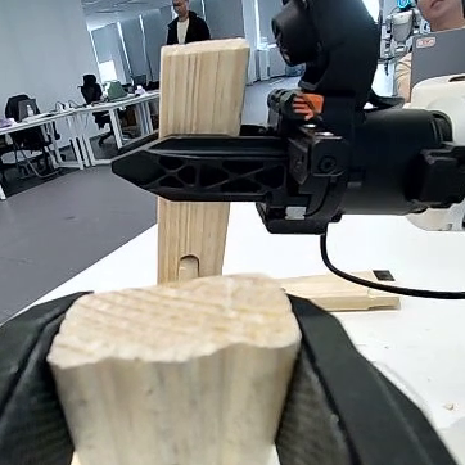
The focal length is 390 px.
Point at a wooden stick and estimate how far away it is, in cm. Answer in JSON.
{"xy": [174, 373], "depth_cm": 6.9}
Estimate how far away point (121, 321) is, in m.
0.077
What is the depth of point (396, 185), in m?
0.179
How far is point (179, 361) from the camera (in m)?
0.068
